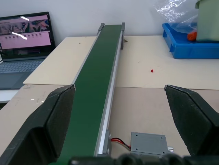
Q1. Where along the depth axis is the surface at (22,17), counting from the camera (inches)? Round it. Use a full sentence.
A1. Relative to the camera, the surface at (22,17) sits at a depth of 27 in.

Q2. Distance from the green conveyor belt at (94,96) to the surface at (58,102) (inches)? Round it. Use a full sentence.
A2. Between the surface at (58,102) and the green conveyor belt at (94,96), the distance is 8 in.

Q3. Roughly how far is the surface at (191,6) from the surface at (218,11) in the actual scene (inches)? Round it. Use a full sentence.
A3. The vector from the surface at (191,6) to the surface at (218,11) has a length of 7 in.

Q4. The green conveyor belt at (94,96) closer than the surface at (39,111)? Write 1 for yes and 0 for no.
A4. 0

